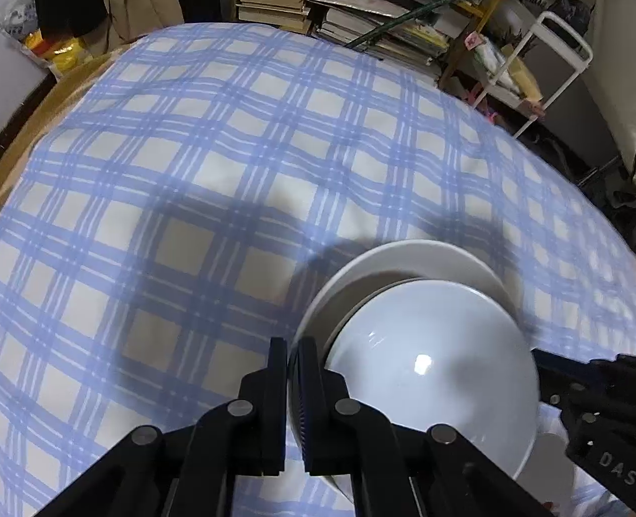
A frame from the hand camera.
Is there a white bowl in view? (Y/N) Y
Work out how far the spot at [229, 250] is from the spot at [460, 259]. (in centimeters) About 13 cm, straight-line.
